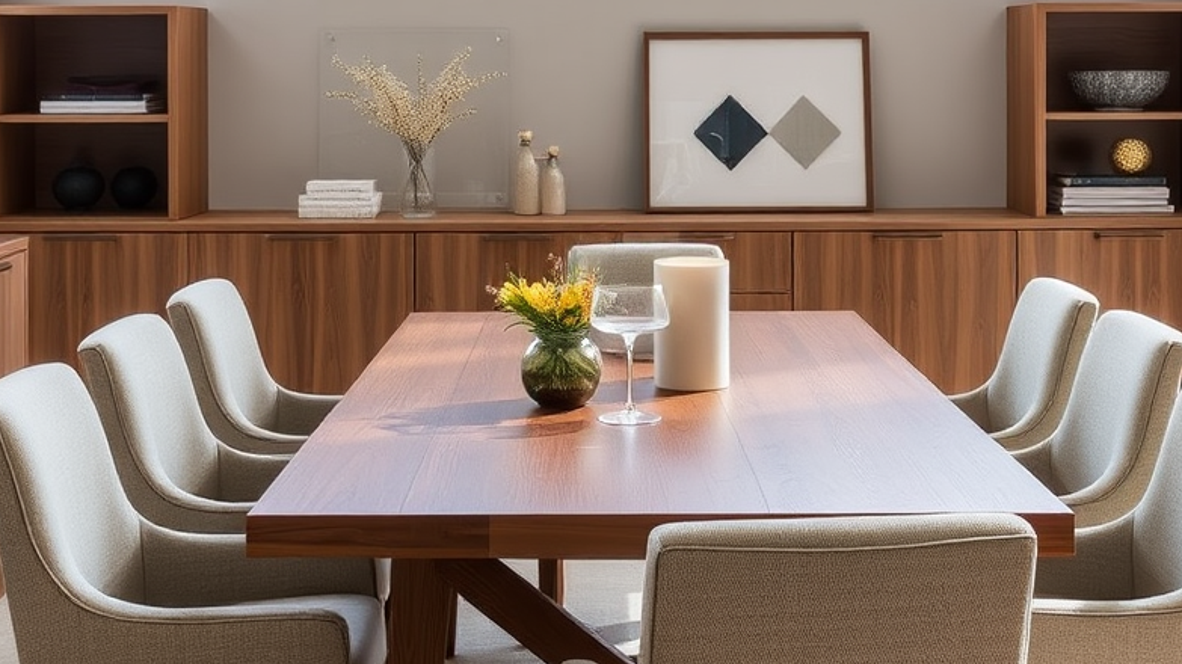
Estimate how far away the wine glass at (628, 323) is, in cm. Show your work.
Opposite edges: (627, 284), (627, 426)
Real span: about 23.0 cm
Span in the image = 426 - 284 = 142 px
Focal length: about 1820 px
Depth = focal length * real span / span in the image = 1820 * 23.0 / 142 = 294.8 cm
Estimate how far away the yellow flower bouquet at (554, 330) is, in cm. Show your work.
Opposite edges: (557, 268), (557, 410)
Real span: about 23.9 cm
Span in the image = 410 - 268 = 142 px
Depth = focal length * real span / span in the image = 1820 * 23.9 / 142 = 306.3 cm
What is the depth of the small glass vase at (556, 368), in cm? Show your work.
Opposite edges: (520, 372), (601, 372)
Real span: about 13.6 cm
Span in the image = 601 - 520 = 81 px
Depth = focal length * real span / span in the image = 1820 * 13.6 / 81 = 305.6 cm
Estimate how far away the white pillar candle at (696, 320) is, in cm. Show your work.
Opposite edges: (692, 253), (691, 392)
Real span: about 24.8 cm
Span in the image = sqrt((692 - 691)^2 + (392 - 253)^2) = 139 px
Depth = focal length * real span / span in the image = 1820 * 24.8 / 139 = 324.7 cm
